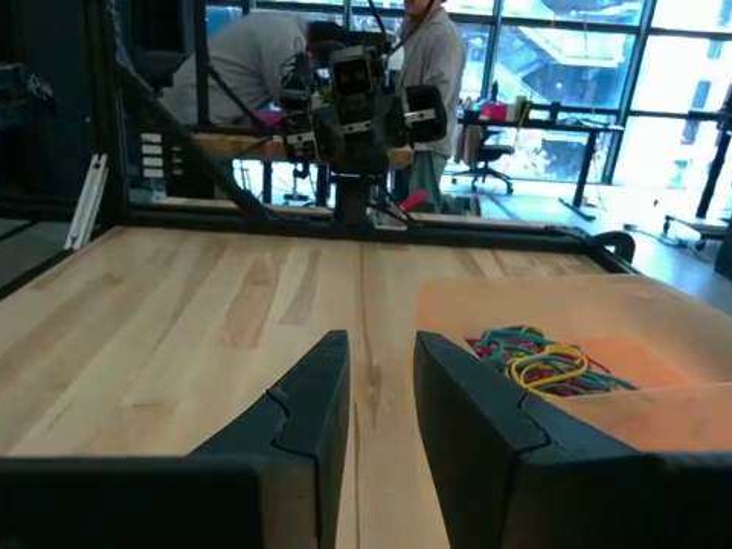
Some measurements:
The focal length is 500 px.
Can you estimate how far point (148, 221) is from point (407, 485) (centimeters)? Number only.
58.9
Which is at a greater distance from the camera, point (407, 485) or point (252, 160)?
point (252, 160)
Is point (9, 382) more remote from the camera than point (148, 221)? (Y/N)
N
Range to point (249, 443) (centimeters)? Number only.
5.9
